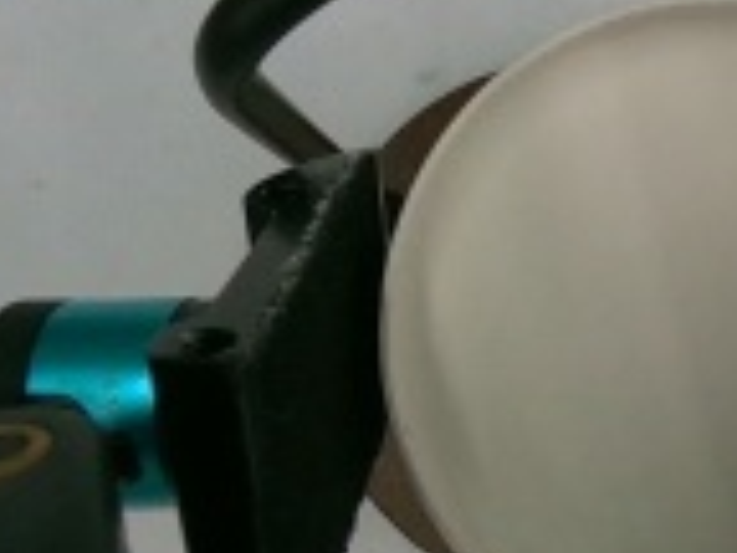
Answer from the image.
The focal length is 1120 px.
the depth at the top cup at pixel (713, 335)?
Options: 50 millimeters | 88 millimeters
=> 88 millimeters
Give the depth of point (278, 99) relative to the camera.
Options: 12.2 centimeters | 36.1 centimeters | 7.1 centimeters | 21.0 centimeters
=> 12.2 centimeters
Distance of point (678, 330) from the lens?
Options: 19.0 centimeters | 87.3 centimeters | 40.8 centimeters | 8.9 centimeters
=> 8.9 centimeters
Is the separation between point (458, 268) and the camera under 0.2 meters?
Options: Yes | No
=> Yes
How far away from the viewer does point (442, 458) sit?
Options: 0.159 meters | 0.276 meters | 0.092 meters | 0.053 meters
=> 0.092 meters
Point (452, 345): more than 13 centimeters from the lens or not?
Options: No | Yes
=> No
